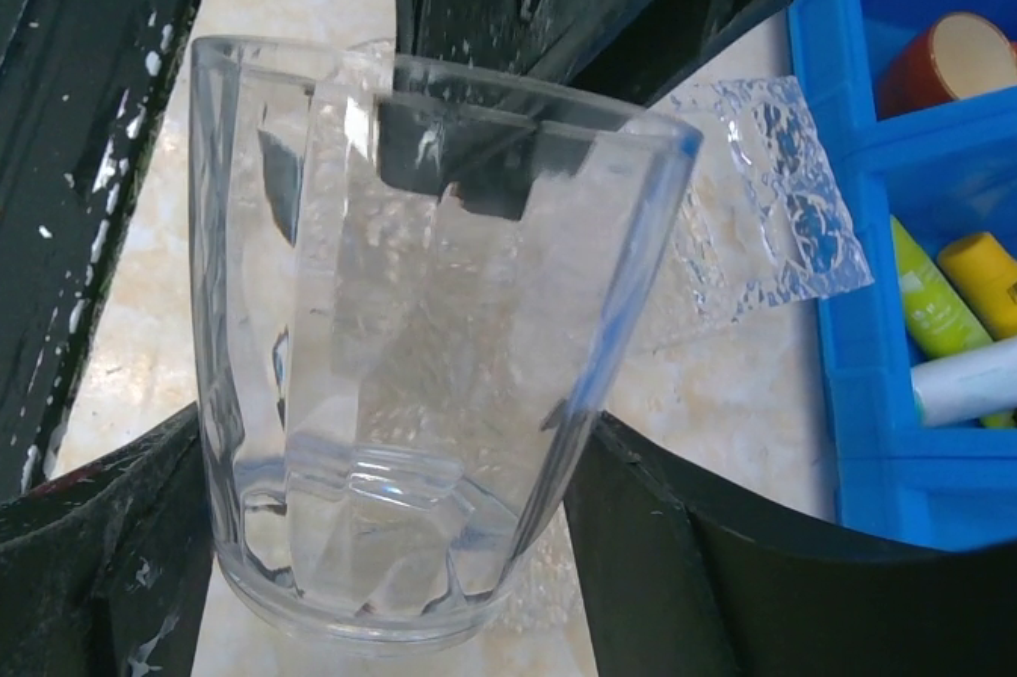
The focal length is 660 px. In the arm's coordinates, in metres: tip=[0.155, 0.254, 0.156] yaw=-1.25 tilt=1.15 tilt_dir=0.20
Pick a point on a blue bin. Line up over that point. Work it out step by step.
Blue bin: pixel (949, 166)
Where the gripper would land: (401, 408)
Offset right in the picture ≈ 0.285 m
Offset up in the picture ≈ 0.133 m
Picture right, in the arm's axes = (cos(yaw), sin(yaw)) = (cos(-1.25), sin(-1.25)) = (0.315, -0.949)
Picture up, in the arm's axes = (-sin(yaw), cos(yaw)) = (0.949, 0.315)
Move = offset right · picture right + offset up · picture up = 0.285 · (0.315, -0.949) + 0.133 · (0.949, 0.315) = (0.216, -0.229) m
Goal = tip + move = (0.155, 0.254) + (0.216, -0.229) = (0.371, 0.025) m
Length of the move = √(0.216² + (-0.229)²) = 0.315 m
Lined up to begin with (within 0.02 m)? 0.315 ≥ 0.02, so no
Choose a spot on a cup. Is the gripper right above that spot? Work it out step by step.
Cup: pixel (958, 64)
Where the gripper would land: (401, 408)
Offset right in the picture ≈ 0.331 m
Offset up in the picture ≈ 0.208 m
Picture right, in the arm's axes = (cos(yaw), sin(yaw)) = (cos(-1.25), sin(-1.25)) = (0.315, -0.949)
Picture up, in the arm's axes = (-sin(yaw), cos(yaw)) = (0.949, 0.315)
Move = offset right · picture right + offset up · picture up = 0.331 · (0.315, -0.949) + 0.208 · (0.949, 0.315) = (0.302, -0.249) m
Goal = tip + move = (0.155, 0.254) + (0.302, -0.249) = (0.457, 0.005) m
Length of the move = √(0.302² + (-0.249)²) = 0.391 m
Lined up (within 0.02 m)? 0.391 ≥ 0.02, so no
